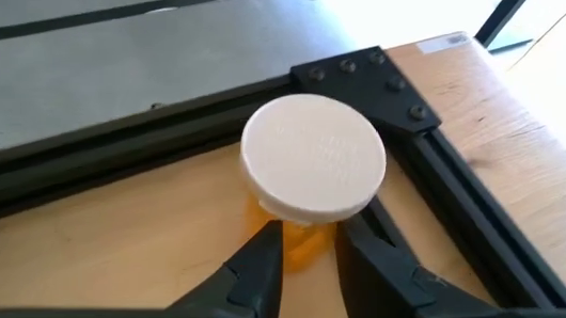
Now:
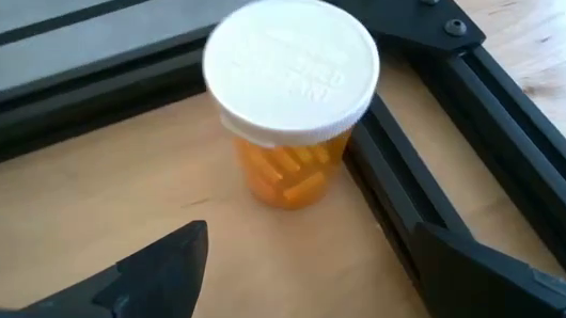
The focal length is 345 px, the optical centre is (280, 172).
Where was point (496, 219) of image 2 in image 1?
[455, 275]
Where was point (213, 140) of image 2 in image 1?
[208, 203]
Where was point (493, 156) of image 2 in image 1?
[451, 221]
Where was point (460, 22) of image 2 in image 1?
[422, 108]
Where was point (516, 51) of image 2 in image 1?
[460, 129]
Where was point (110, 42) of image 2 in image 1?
[51, 64]
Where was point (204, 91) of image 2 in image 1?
[197, 154]
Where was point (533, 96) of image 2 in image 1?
[475, 167]
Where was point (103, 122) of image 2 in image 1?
[97, 183]
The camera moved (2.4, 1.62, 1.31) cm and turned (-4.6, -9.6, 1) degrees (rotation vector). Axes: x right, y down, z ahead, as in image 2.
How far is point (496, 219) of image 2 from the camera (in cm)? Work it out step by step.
In image 1: (455, 275)
Lens distortion: small
Without the rotation = (455, 275) rotated by (4.6, 9.6, -1) degrees = (532, 251)
Disparity in x = 532 - 496 = 36 px
Pixels from centre = 532 - 280 = 252 px
Depth = (focal length × move right - pixels from centre × move ahead) / disparity = (345 × 2.4 - 252 × 1.31) / 36 = (828 - 330.12) / 36 = 497.88 / 36 = 13.8 cm
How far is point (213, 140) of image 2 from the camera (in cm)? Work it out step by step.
In image 1: (208, 203)
Lens distortion: small
Without the rotation = (208, 203) rotated by (4.6, 9.6, -1) degrees = (267, 176)
Disparity in x = 267 - 213 = 54 px
Pixels from centre = 267 - 280 = -13 px
Depth = (focal length × move right - pixels from centre × move ahead) / disparity = (345 × 2.4 - (-13) × 1.31) / 54 = (828 - (-17.03)) / 54 = 845.03 / 54 = 15.6 cm
